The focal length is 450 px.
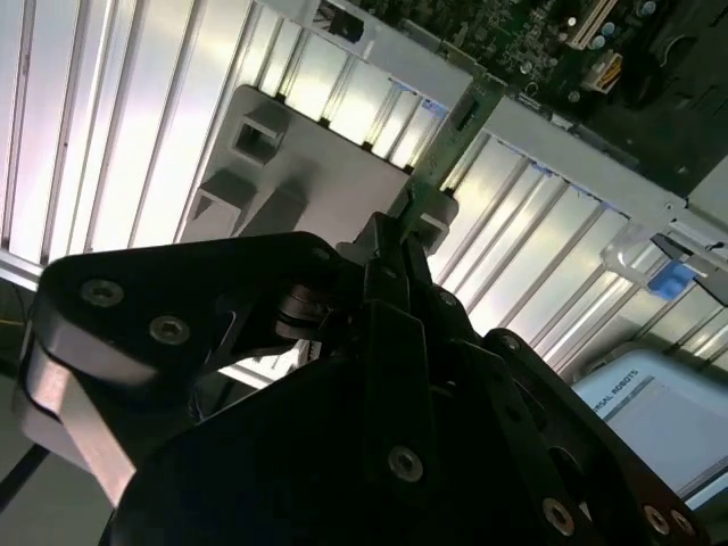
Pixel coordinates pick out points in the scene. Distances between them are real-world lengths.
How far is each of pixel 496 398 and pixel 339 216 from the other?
31.8 cm

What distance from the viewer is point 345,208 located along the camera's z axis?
38.7cm

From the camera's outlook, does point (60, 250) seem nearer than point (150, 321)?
No

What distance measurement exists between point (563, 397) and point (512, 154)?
29.3 centimetres

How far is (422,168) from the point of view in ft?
0.542

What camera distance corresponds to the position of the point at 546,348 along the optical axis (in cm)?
44.9

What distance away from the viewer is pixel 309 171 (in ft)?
1.228

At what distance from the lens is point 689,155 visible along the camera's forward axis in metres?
0.214

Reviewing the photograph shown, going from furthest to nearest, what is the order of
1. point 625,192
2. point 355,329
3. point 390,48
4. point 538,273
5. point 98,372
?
point 538,273
point 625,192
point 390,48
point 355,329
point 98,372

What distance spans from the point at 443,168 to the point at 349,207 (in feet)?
0.765

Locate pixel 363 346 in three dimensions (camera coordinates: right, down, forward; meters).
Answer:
(0.000, 0.015, 0.087)

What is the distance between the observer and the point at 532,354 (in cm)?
11.9

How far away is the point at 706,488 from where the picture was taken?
0.516 meters

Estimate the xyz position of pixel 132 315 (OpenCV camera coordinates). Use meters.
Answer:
(-0.036, 0.007, 0.071)

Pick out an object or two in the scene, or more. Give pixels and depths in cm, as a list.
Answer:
- stick [451, 152]: 15.7 cm

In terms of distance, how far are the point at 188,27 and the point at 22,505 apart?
5.897ft

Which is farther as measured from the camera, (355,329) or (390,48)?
(390,48)

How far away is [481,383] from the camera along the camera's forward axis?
8.8 cm
